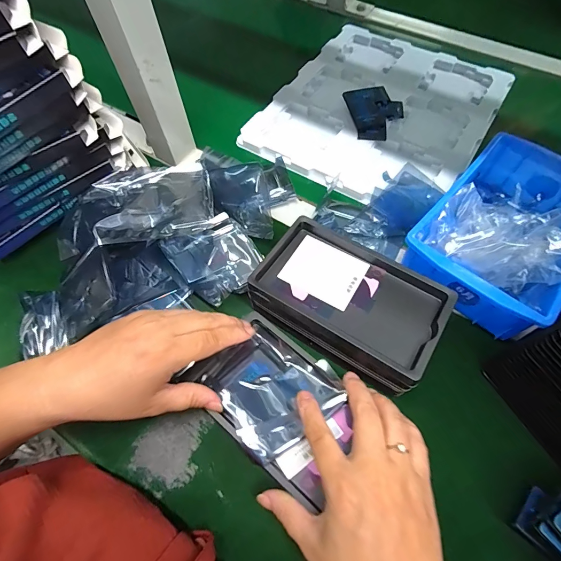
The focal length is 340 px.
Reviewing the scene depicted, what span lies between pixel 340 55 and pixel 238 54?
0.18 meters

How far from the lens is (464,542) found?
10.10 inches

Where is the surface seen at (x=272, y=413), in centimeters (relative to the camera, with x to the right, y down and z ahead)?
(-0.6, 10.7, 27.7)

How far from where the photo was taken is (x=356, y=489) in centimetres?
21.3

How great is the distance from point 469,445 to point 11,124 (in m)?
0.47

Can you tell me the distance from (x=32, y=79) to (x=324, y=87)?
15.14 inches

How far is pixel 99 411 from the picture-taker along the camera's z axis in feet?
0.76

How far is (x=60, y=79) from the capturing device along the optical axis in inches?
11.73

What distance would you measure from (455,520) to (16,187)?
486 mm

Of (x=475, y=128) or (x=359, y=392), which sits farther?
(x=475, y=128)

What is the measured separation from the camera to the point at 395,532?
20.1 centimetres

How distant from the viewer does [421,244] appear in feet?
1.03

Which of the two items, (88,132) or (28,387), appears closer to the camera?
(28,387)

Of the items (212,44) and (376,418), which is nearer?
(376,418)

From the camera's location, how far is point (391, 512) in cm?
20.7

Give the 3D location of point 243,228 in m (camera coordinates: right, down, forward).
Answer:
(-0.041, -0.058, 0.382)

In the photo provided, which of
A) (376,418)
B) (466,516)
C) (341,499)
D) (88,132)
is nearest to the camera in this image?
(341,499)

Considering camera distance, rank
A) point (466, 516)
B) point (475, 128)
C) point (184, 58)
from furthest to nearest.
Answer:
point (184, 58) → point (475, 128) → point (466, 516)

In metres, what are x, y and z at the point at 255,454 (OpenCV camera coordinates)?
(-0.019, 0.134, 0.263)

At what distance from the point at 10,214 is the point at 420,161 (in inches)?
18.62

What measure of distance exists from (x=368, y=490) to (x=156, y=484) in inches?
6.85

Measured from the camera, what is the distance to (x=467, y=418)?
306 mm

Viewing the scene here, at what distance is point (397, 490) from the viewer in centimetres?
21.6
